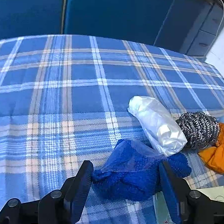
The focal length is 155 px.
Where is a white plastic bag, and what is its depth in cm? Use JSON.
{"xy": [157, 124], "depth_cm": 13.3}
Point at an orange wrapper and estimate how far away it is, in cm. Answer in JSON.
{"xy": [223, 153], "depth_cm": 16.2}
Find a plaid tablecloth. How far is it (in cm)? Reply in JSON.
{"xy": [31, 116], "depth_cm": 14.3}
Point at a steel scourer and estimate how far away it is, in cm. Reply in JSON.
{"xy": [198, 129], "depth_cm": 14.6}
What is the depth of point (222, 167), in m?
0.156
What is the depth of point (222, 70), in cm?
112.5
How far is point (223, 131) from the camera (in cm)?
17.5
